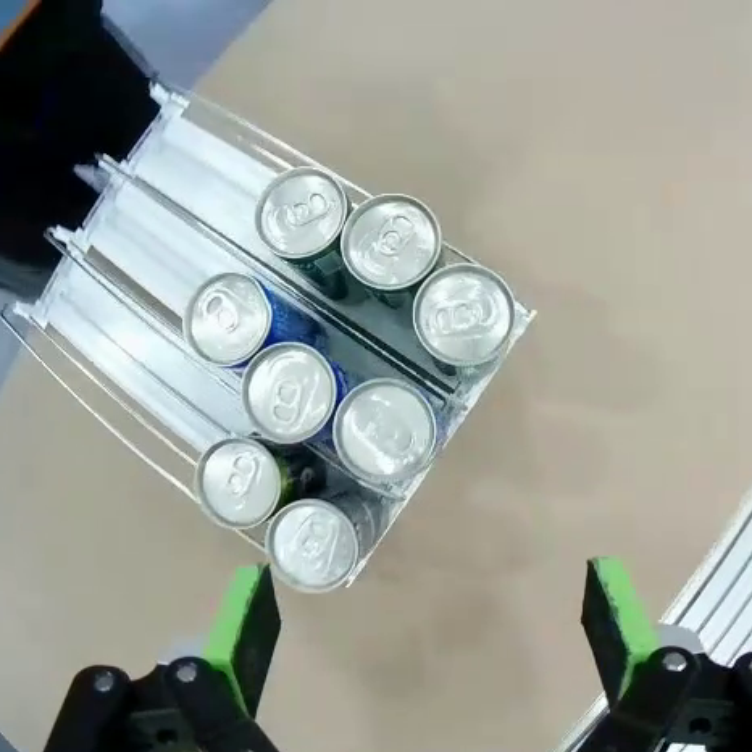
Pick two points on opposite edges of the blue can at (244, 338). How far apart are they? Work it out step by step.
Real size ~ 4.5 cm
Edge pixels: (226, 365), (274, 294)
Size in pixels = sqrt((274 - 226)**2 + (365 - 294)**2) = 86 px
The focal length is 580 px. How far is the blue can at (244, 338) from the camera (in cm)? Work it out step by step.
Distance from the camera = focal length * real size / size in pixels = 580 * 4.5 / 86 = 30.3 cm
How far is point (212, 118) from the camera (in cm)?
44.7
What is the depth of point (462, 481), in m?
0.425
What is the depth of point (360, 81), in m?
0.442
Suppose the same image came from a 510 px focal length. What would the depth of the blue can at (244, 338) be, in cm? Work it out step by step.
Distance from the camera = focal length * real size / size in pixels = 510 * 4.5 / 86 = 26.7 cm
